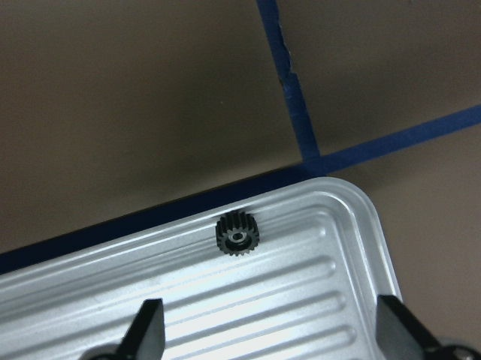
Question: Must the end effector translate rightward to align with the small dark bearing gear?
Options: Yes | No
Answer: No

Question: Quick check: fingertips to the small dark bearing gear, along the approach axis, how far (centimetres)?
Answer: 1.6 centimeters

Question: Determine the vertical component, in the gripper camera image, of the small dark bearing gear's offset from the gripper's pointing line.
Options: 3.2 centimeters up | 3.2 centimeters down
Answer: 3.2 centimeters up

